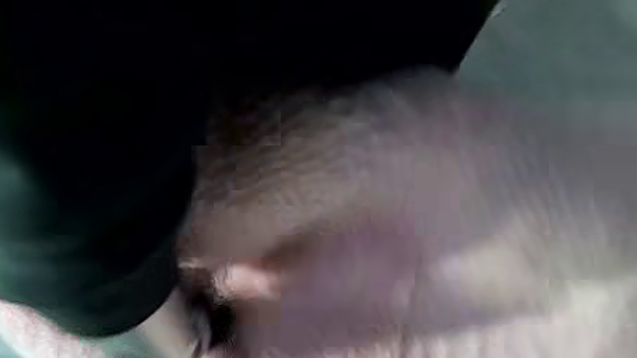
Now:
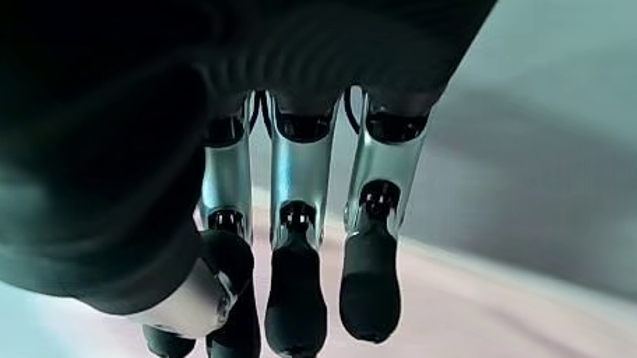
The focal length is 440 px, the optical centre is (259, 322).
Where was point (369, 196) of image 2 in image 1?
moved
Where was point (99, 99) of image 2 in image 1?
on the gripper
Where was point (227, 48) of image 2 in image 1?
on the gripper
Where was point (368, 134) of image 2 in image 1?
moved
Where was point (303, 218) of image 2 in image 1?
moved
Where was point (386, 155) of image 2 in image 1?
moved
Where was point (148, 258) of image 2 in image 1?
on the gripper
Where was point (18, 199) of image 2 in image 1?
on the gripper
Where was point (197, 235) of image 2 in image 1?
on the gripper
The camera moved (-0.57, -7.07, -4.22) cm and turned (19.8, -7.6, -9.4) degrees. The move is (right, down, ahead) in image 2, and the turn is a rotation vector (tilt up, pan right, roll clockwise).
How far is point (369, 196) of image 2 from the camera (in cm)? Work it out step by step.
In image 1: it moved, so can't triangulate
Depth: about 13.3 cm
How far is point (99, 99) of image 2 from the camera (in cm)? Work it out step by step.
In image 1: it moves with the camera, so can't triangulate
Depth: about 5.5 cm
